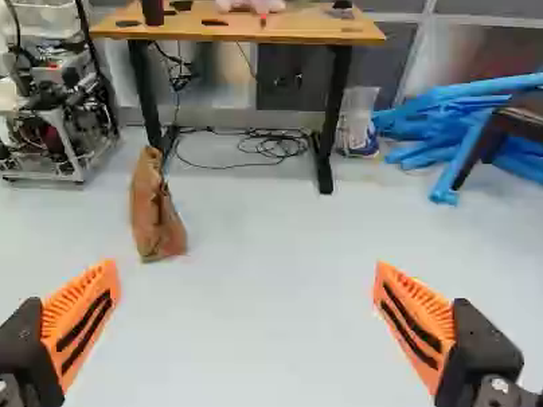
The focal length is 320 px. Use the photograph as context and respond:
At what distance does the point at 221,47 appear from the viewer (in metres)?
1.709

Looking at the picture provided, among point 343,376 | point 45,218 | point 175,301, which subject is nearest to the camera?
point 343,376

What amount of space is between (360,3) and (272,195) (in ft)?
3.443

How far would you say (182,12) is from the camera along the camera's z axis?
130.8cm

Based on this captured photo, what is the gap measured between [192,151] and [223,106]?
0.348 meters

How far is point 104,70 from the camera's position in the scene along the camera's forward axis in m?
1.634

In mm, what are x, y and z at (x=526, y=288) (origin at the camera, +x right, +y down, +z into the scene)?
(931, 312, 1233)

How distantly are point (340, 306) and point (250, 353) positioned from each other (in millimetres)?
350

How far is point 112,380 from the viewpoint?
34.82 inches

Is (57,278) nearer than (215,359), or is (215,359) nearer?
(215,359)

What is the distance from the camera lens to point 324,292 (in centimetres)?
116.5

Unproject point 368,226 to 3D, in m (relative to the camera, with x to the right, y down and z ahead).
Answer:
(0.422, 0.102, 1.436)

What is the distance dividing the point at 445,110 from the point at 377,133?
0.439 meters

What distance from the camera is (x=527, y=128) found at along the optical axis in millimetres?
1353

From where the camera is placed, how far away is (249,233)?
1364mm

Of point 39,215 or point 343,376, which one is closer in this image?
point 343,376

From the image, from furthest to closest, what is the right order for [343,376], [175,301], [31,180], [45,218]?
1. [31,180]
2. [45,218]
3. [175,301]
4. [343,376]

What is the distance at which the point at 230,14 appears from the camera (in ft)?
4.323

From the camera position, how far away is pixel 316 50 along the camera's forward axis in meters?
1.732

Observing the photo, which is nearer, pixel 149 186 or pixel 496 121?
pixel 149 186

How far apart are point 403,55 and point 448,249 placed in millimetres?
1073

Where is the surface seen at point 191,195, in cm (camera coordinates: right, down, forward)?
(-38.7, -3.7, 152.1)

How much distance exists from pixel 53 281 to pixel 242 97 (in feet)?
4.473
